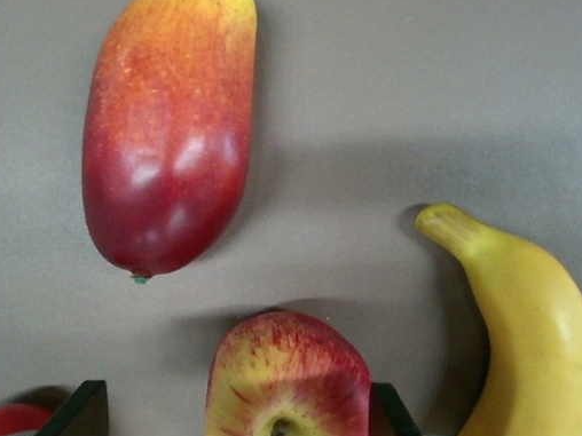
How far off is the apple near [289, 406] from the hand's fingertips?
21mm
